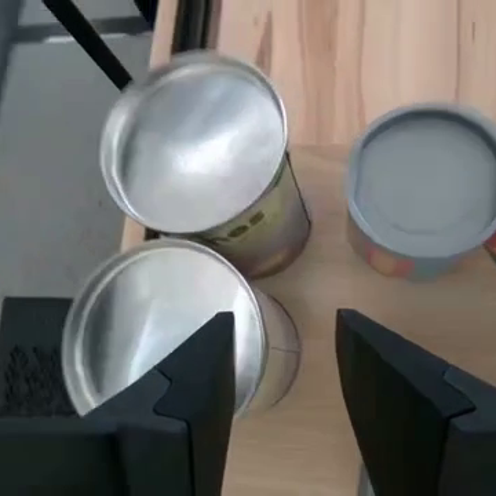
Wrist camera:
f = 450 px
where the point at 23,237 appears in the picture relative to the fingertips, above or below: above
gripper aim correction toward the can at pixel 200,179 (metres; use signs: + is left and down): [+0.02, -0.03]
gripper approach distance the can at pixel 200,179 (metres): 0.05
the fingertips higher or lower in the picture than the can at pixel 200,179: lower
